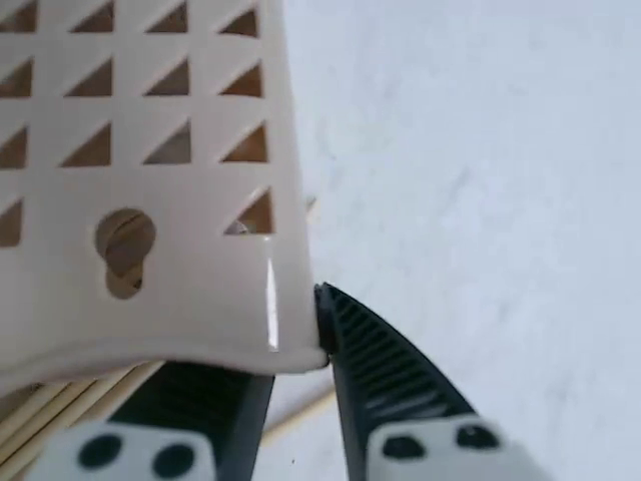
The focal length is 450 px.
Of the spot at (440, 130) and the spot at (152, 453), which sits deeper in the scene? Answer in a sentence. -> Comparing the spot at (440, 130) with the spot at (152, 453), the object at greater depth is the spot at (440, 130).
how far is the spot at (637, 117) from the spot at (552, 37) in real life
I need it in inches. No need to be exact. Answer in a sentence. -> The segment joining the spot at (552, 37) and the spot at (637, 117) has a length of 2 inches.
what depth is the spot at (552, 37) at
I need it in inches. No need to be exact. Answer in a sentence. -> The depth at the spot at (552, 37) is 9 inches.
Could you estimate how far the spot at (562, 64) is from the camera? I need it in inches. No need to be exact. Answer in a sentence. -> The depth of the spot at (562, 64) is 9 inches.
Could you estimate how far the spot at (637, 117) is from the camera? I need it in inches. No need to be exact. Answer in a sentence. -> The depth of the spot at (637, 117) is 9 inches.
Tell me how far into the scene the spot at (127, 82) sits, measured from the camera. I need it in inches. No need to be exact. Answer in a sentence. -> The range from the camera to the spot at (127, 82) is 5 inches.
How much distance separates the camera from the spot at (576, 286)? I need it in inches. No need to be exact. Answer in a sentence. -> The spot at (576, 286) lies at roughly 8 inches from the camera.
